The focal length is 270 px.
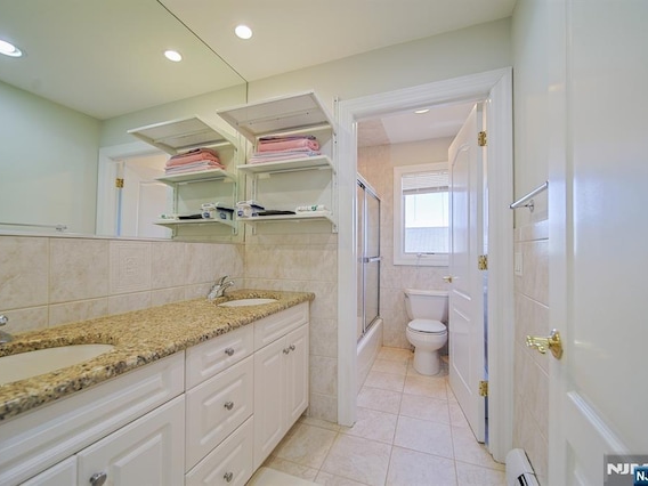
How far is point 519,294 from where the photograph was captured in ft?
4.65

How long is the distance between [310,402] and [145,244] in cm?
147

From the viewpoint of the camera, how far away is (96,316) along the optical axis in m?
1.08

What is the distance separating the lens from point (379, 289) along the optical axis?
333 centimetres

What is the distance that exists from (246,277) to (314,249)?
0.59m

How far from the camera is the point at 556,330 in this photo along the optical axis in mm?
666

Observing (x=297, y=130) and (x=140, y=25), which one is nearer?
(x=140, y=25)

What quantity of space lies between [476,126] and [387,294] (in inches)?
81.7

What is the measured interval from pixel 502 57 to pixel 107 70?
6.76 ft

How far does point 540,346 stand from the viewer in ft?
2.21

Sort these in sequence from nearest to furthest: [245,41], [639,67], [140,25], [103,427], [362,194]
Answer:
[639,67] → [103,427] → [140,25] → [245,41] → [362,194]

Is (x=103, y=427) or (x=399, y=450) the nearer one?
(x=103, y=427)

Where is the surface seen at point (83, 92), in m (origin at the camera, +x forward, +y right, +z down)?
(1.08, -1.02, -0.64)

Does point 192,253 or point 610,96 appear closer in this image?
point 610,96

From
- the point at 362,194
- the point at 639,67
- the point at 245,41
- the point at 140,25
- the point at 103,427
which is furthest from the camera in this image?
the point at 362,194

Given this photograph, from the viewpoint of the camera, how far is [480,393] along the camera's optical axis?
164 cm

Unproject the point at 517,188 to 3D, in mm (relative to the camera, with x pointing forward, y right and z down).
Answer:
(1484, 1027, -290)

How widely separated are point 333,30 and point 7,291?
6.46ft

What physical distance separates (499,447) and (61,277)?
2.29m

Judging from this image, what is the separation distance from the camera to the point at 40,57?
3.14 ft

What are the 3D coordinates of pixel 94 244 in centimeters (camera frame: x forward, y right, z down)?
(109, -98, 1)

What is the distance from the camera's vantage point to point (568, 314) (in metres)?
0.61

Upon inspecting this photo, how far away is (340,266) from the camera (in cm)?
181
